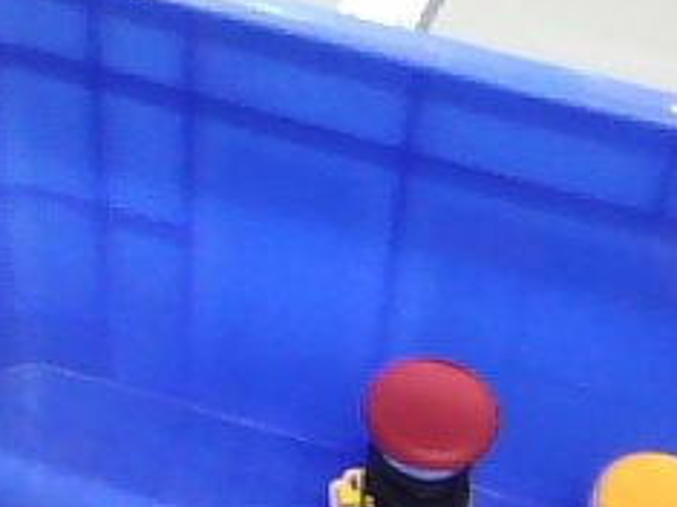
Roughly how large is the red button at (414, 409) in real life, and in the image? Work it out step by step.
Real size ≈ 3.7 cm
Opposite edges: (366, 397), (497, 430)
Apparent size = sqrt((497 - 366)^2 + (430 - 397)^2) = 135 px
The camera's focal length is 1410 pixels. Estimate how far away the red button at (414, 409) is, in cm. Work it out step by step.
Distance = focal length * real size / apparent size = 1410 * 3.7 / 135 = 38.6 cm
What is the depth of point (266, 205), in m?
0.404
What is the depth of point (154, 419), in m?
0.465
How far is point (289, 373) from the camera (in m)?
0.447
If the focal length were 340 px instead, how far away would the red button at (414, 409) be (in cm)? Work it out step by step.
Distance = focal length * real size / apparent size = 340 * 3.7 / 135 = 9.3 cm
